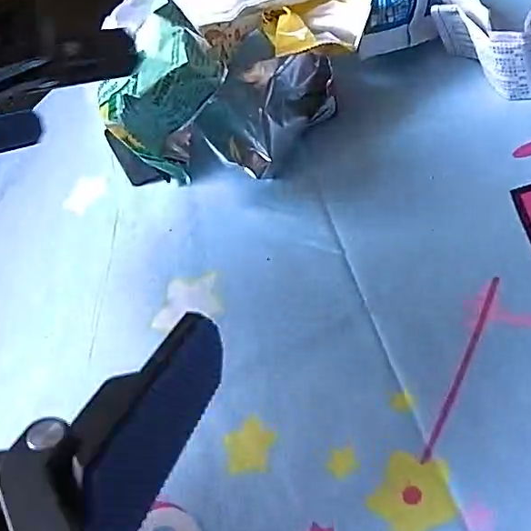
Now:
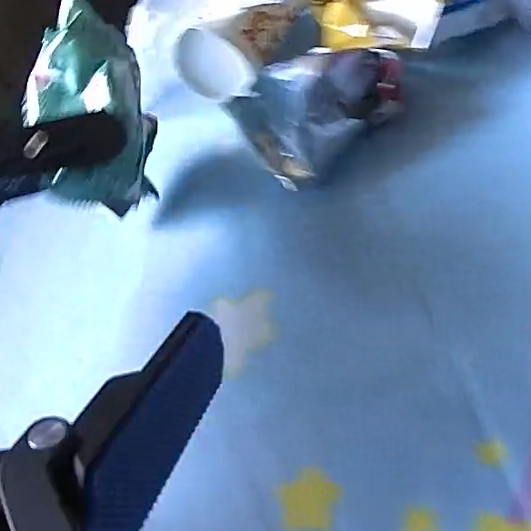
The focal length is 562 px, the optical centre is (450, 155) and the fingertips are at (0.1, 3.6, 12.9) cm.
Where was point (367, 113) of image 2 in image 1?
[312, 110]
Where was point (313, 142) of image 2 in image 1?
[270, 134]
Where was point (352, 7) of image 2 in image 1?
[300, 19]
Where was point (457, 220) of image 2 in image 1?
[381, 209]
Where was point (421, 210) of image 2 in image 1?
[350, 200]
